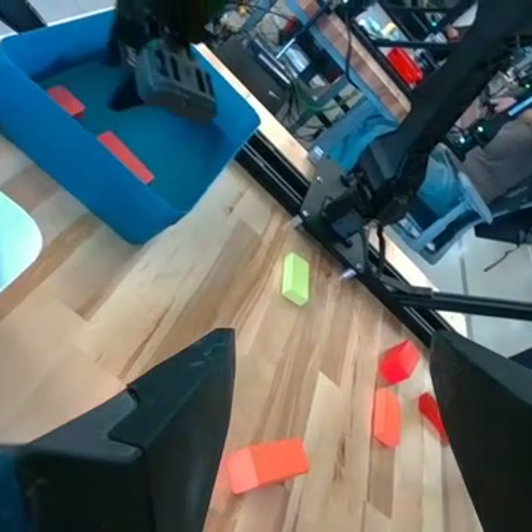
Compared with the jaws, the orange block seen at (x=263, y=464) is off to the left.
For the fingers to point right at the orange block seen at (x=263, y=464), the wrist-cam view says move down.
